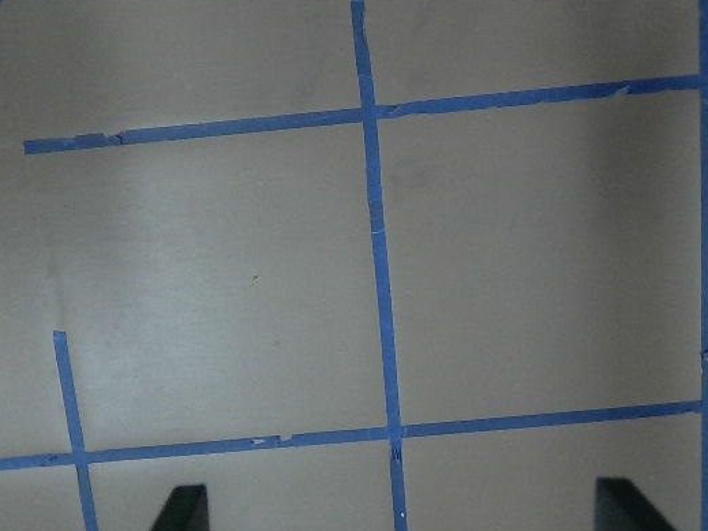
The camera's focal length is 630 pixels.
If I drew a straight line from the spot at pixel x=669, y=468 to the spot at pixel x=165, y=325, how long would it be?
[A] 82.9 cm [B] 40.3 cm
B

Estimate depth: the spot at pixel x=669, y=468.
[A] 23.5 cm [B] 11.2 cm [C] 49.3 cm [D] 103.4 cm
C

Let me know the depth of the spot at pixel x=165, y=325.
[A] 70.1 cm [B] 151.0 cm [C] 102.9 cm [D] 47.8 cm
D

